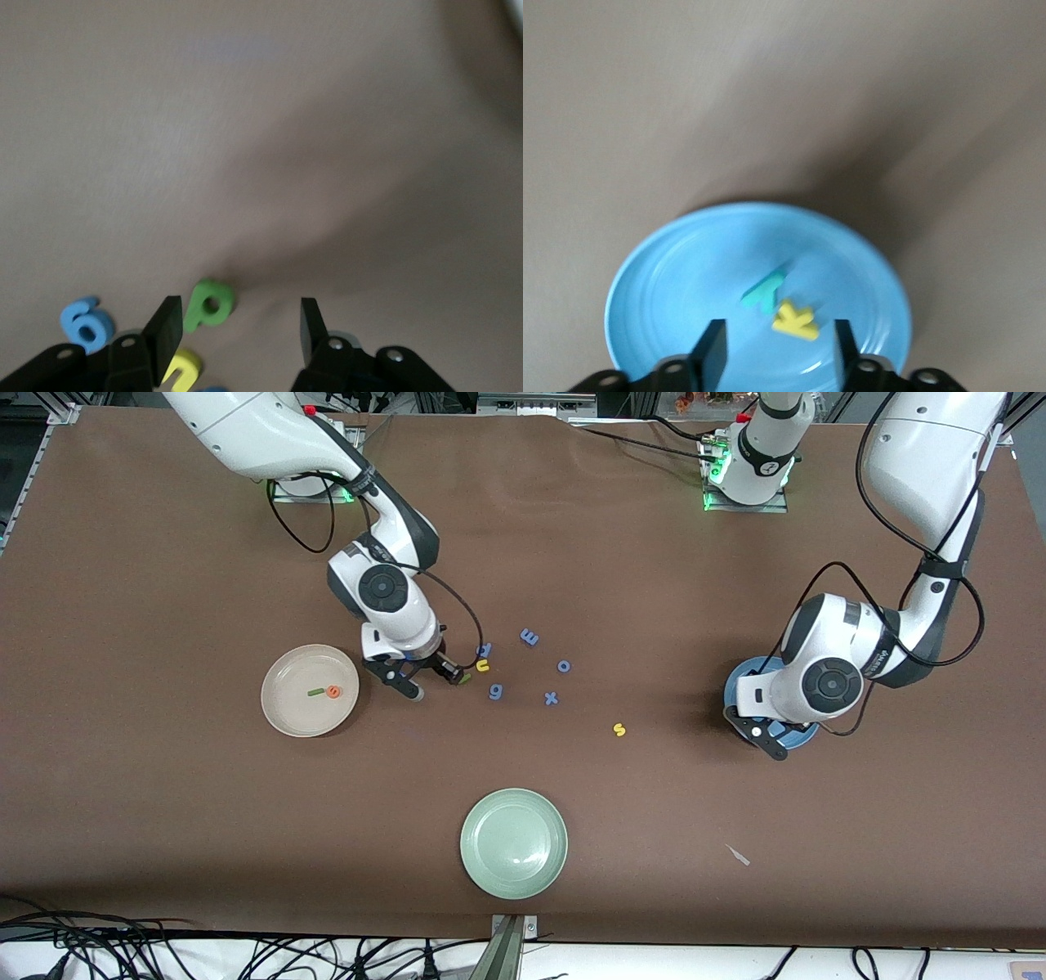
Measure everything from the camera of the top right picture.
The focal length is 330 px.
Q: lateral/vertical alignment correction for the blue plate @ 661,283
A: 3.2 inches left / 0.4 inches up
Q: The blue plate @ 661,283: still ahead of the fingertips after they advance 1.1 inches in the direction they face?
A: yes
